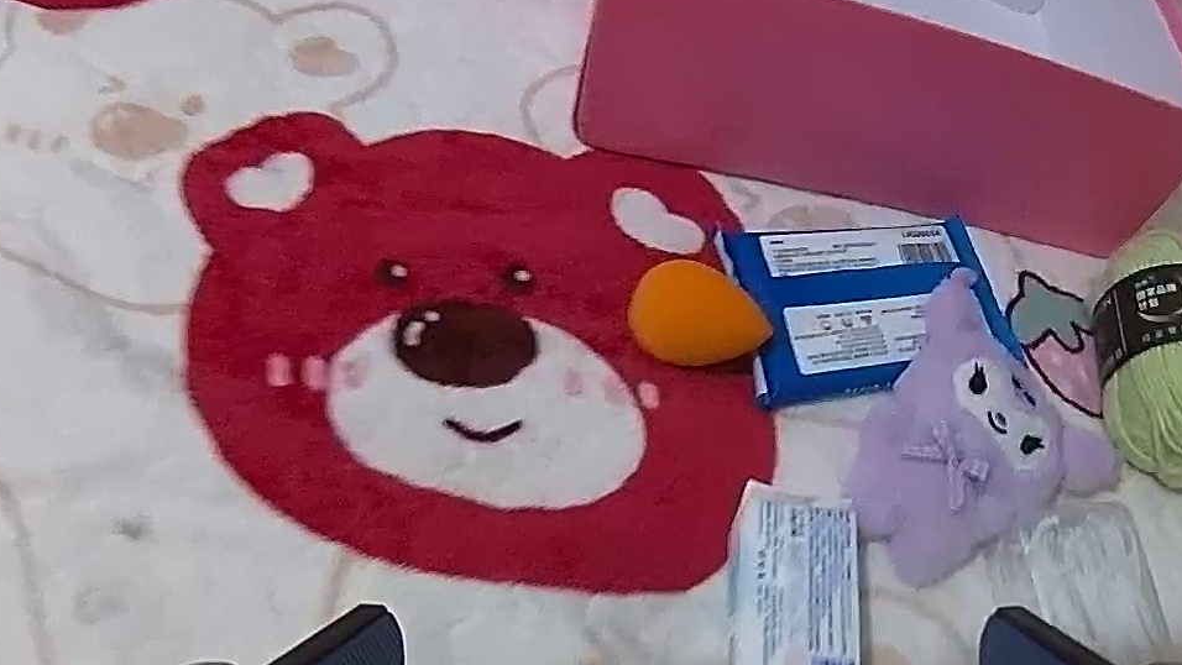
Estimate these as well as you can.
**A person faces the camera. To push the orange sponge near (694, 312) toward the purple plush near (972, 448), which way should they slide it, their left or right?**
Left.

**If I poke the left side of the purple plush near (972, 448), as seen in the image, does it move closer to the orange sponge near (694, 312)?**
No.

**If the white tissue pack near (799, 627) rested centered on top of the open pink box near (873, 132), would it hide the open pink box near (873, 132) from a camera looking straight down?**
No.

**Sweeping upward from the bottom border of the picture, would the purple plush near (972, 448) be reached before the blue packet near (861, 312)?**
Yes.

